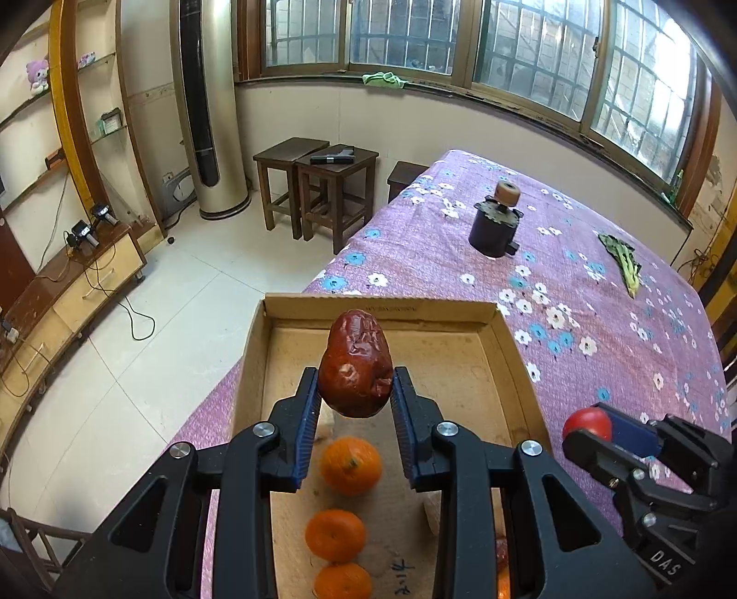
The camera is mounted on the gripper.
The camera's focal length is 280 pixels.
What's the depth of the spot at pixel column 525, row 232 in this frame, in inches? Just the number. 15.2
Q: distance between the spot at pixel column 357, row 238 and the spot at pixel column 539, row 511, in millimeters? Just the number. 321
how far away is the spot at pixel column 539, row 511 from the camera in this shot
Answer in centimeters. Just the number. 4.2
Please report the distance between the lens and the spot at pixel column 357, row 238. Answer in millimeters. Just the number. 335
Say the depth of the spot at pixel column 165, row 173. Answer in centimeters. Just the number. 144.9
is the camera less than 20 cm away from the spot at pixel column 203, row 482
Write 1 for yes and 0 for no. 1
